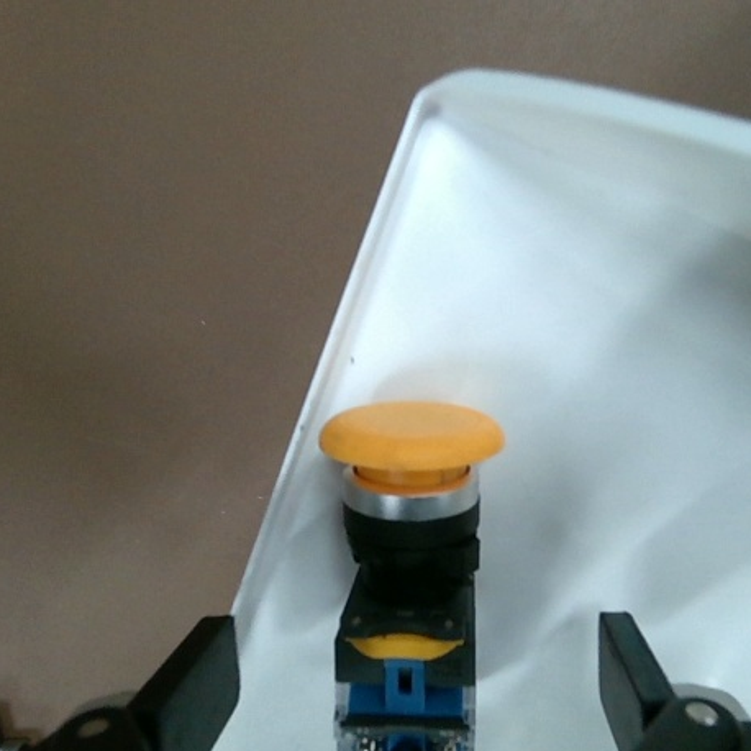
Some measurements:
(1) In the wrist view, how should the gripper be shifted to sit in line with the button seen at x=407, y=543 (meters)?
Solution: left by 0.001; up by 0.032
